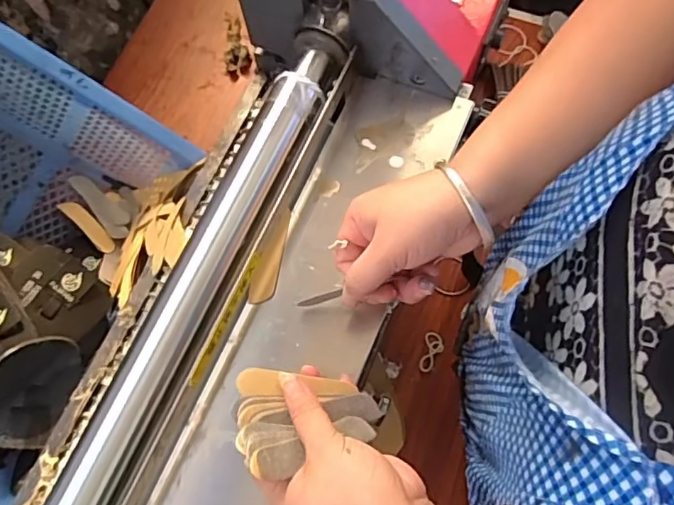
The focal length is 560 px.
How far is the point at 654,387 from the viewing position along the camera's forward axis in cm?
20.7

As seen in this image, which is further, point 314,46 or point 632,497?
point 314,46

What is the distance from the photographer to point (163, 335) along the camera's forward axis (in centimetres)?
41.9

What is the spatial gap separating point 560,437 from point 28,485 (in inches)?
15.92

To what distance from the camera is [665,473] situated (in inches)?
7.79

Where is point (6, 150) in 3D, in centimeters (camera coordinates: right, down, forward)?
(-35.7, -11.1, 60.5)

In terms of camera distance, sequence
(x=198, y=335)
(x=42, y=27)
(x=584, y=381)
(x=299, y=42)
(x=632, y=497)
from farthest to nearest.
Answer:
1. (x=42, y=27)
2. (x=299, y=42)
3. (x=198, y=335)
4. (x=584, y=381)
5. (x=632, y=497)

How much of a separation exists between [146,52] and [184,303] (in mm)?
461

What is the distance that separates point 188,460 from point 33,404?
19.6 centimetres

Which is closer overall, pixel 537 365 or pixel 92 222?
pixel 537 365

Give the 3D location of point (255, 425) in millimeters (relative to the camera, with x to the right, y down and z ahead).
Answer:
(-48, 102, 330)

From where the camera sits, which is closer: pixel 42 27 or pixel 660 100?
pixel 660 100

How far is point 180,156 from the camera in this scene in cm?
57.6

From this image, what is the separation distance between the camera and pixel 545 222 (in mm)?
303

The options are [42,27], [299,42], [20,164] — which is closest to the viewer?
[299,42]

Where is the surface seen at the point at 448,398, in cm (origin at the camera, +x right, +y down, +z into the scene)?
(11.7, 15.3, 58.6)

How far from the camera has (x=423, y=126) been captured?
0.462 metres

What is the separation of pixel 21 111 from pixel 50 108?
4.1 centimetres

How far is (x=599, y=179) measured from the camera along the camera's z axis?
260 mm

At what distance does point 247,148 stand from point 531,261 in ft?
0.744

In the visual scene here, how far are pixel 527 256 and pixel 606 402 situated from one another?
0.104m

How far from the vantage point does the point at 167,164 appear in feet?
1.953

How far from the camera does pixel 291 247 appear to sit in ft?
1.417
